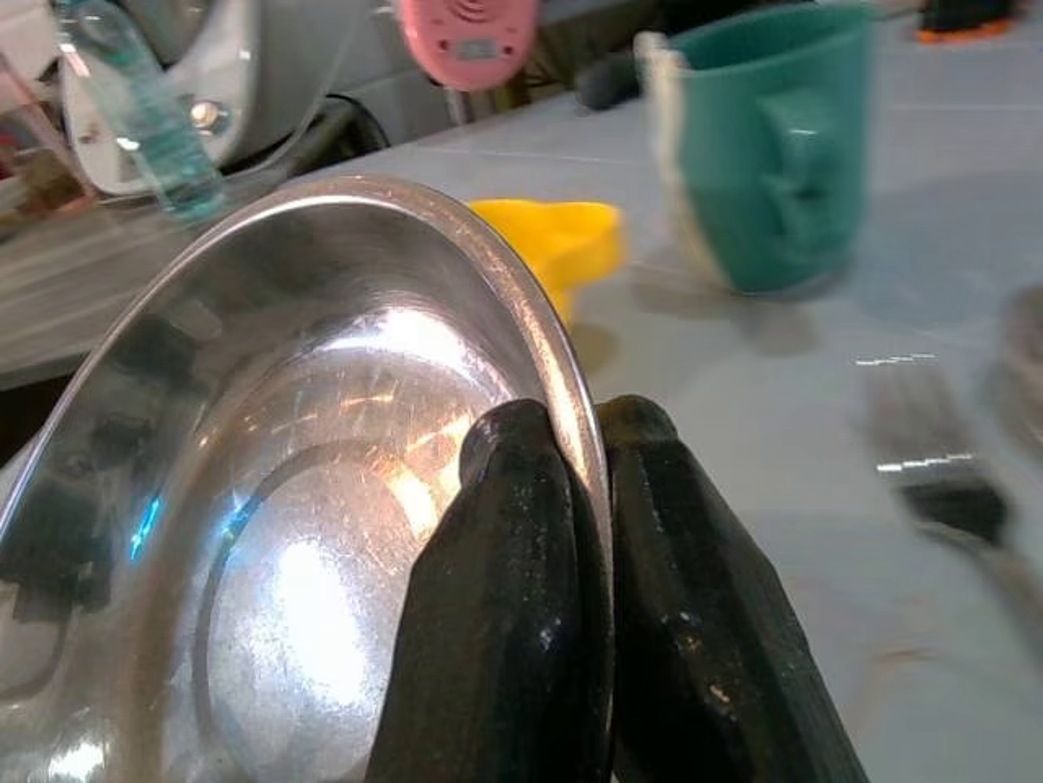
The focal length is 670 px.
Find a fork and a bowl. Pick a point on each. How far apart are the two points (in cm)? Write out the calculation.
Fork: pixel (929, 460), depth ≈ 17.1 cm
Bowl: pixel (233, 490), depth ≈ 16.5 cm
Difference across the image ≈ 17.7 cm
Depth difference = 17.1 - 16.5 = 0.6 cm
Straight-line distance = sqrt(difference across the image^2 + depth difference^2) = sqrt(17.7^2 + 0.6^2) = 17.7 cm
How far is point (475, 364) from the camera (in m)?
0.131
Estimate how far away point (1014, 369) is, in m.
0.184
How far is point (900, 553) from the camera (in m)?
0.154
